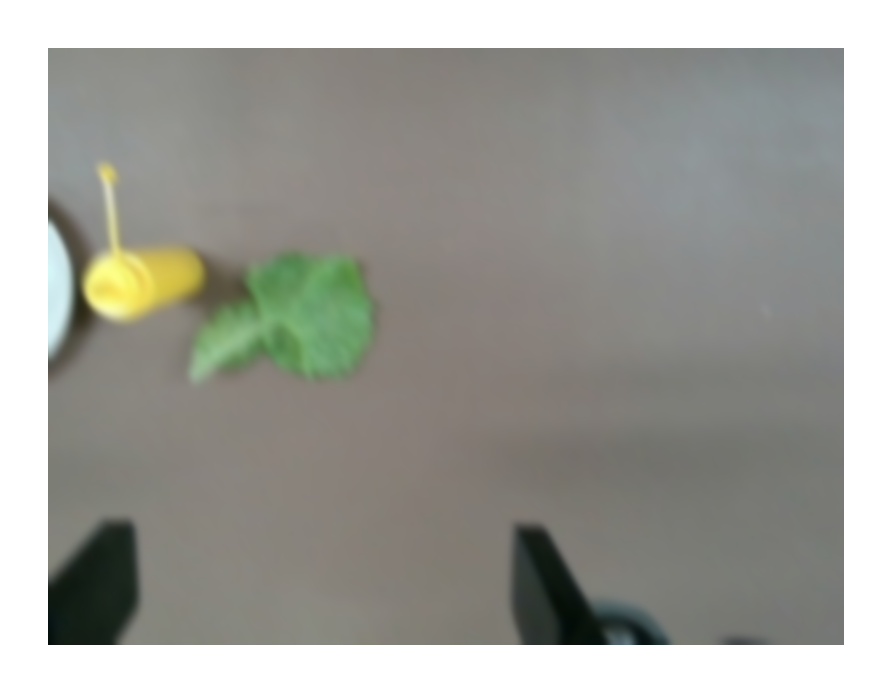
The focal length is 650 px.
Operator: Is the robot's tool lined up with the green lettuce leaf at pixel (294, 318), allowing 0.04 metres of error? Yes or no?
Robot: No
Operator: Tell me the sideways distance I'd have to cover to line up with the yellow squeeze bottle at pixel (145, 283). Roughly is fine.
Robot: Left 0.14 metres
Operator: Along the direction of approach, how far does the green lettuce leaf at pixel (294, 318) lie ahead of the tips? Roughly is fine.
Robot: Roughly 0.41 metres
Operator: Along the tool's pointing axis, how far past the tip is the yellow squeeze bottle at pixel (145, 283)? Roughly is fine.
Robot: Roughly 0.29 metres
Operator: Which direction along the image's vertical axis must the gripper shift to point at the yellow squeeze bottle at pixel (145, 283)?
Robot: Up
